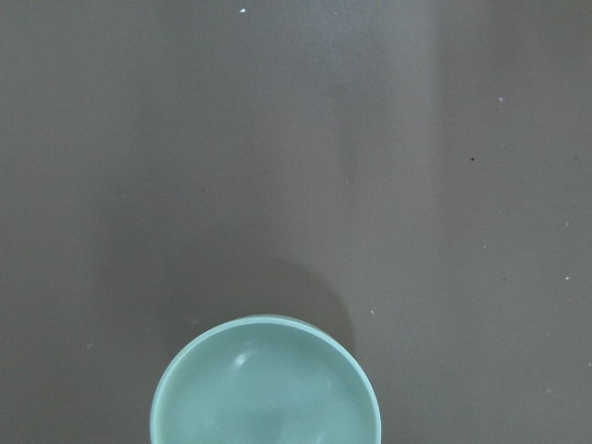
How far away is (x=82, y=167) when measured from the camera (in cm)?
29.4

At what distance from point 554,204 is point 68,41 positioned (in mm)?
346

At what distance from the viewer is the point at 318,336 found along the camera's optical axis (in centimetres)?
24.5

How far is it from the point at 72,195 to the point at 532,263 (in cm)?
31.9

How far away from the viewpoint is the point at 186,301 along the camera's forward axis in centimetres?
30.0

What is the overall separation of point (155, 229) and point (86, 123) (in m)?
0.086

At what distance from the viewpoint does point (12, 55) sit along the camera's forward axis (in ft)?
0.951

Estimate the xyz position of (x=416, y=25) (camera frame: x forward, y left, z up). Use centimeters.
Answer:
(28.2, -7.9, 12.9)

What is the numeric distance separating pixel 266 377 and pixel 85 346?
0.131m

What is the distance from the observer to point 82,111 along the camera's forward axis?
29.1 centimetres

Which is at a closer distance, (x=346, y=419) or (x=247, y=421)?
(x=346, y=419)

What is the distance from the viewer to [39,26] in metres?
0.288

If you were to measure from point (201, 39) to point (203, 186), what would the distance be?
0.322 ft

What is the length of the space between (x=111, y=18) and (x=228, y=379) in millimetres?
257

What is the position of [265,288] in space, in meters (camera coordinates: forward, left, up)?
(0.298, 0.022, -0.047)

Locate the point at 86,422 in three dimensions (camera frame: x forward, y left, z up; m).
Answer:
(0.308, 0.152, -0.146)

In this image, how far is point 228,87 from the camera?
0.944 feet

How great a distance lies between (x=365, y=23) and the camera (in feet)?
0.926

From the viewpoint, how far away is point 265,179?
0.958 feet

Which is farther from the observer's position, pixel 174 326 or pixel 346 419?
pixel 174 326
